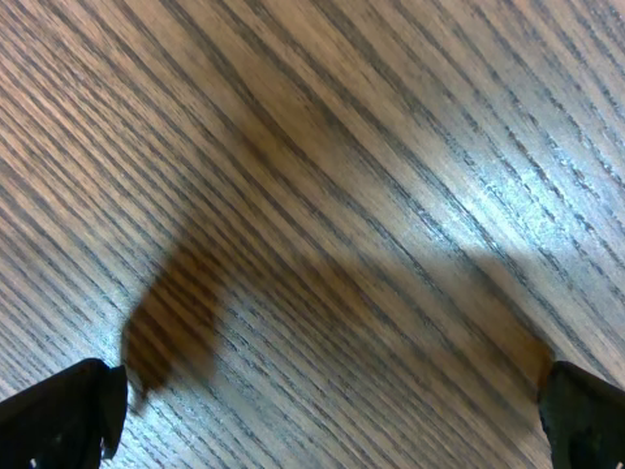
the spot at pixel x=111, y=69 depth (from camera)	87 millimetres
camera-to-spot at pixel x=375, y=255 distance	91 millimetres
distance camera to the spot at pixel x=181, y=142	88 millimetres
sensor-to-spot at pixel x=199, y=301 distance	95 millimetres
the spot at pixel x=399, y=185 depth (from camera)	87 millimetres
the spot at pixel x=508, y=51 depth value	81 millimetres
